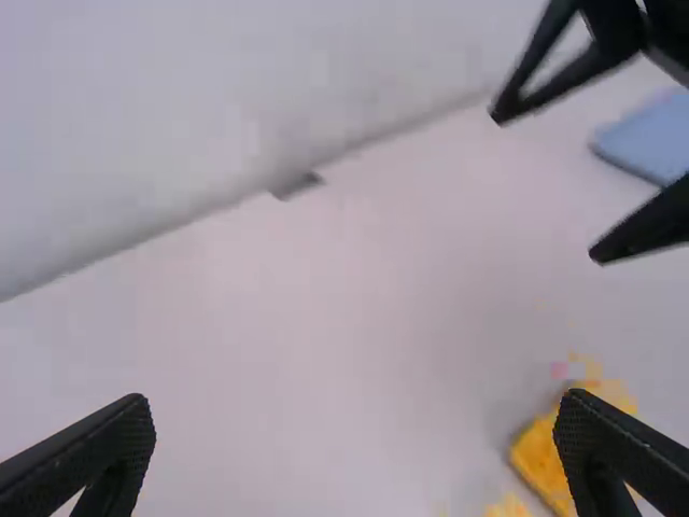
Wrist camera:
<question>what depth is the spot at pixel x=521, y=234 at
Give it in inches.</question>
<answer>Somewhere near 18.1 in.</answer>
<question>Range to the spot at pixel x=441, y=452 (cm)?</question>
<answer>Around 29.8 cm.</answer>
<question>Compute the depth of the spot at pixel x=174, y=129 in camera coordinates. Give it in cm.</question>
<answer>Looks like 41.4 cm.</answer>
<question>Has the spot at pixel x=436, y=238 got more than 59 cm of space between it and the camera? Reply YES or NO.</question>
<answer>NO</answer>
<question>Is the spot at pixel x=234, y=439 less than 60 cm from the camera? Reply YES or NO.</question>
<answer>YES</answer>
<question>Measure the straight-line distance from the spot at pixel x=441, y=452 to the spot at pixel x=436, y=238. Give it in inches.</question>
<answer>Approximately 8.9 in.</answer>
